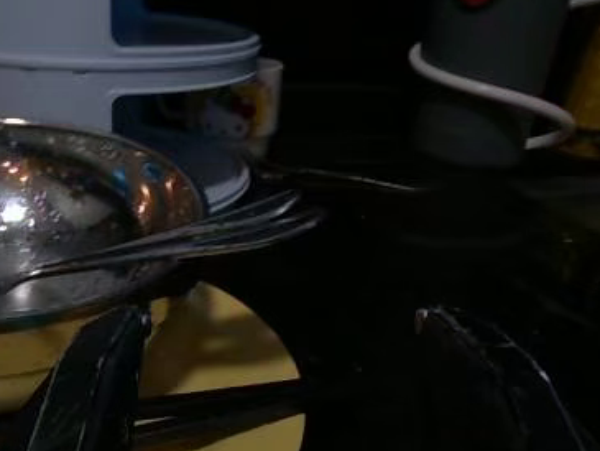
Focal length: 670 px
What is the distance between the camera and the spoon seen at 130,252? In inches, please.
roughly 9.0 in
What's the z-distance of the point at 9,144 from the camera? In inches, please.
roughly 11.3 in
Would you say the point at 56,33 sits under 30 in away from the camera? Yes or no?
yes
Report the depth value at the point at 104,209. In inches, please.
roughly 11.2 in
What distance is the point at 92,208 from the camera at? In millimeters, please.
roughly 285 mm
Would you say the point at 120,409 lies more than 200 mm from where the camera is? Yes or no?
no
